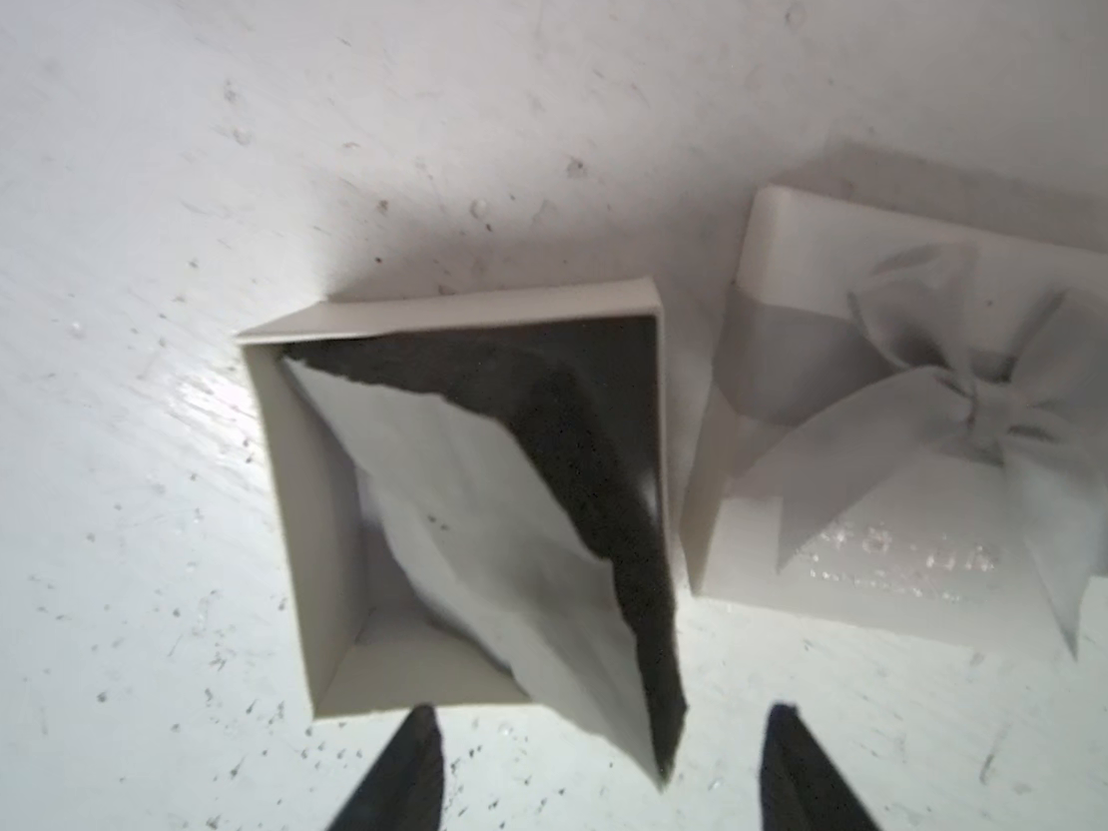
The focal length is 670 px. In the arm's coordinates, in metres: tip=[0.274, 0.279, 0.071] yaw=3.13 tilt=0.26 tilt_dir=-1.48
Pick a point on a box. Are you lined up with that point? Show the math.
Box: at (383, 657)
Where the gripper would land: (613, 536)
Gap right in the picture: about -0.047 m
Gap up in the picture: about -0.016 m
Picture right, in the arm's axes = (cos(yaw), sin(yaw)) = (cos(3.13), sin(3.13)) = (-1.000, 0.012)
Picture up, in the arm's axes = (-sin(yaw), cos(yaw)) = (-0.012, -1.000)
Move = gap right * picture right + gap up * picture up = -0.047 * (-1.000, 0.012) + (-0.016) * (-0.012, -1.000) = (0.047, 0.015) m
Goal = tip + move = (0.274, 0.279) + (0.047, 0.015) = (0.321, 0.294) m
Length of the move = sqrt(0.047^2 + 0.015^2) = 0.049 m
Lined up (within 0.02 m)? 0.049 >= 0.02, so no
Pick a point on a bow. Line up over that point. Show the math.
Bow: at (1056, 420)
Where the gripper would land: (613, 536)
Gap right in the picture: about 0.077 m
Gap up in the picture: about 0.035 m
Picture right, in the arm's axes = (cos(yaw), sin(yaw)) = (cos(3.13), sin(3.13)) = (-1.000, 0.012)
Picture up, in the arm's axes = (-sin(yaw), cos(yaw)) = (-0.012, -1.000)
Move = gap right * picture right + gap up * picture up = 0.077 * (-1.000, 0.012) + 0.035 * (-0.012, -1.000) = (-0.077, -0.034) m
Goal = tip + move = (0.274, 0.279) + (-0.077, -0.034) = (0.197, 0.245) m
Length of the move = sqrt((-0.077)^2 + (-0.034)^2) = 0.084 m
Already lined up (within 0.02 m)? 0.084 >= 0.02, so no
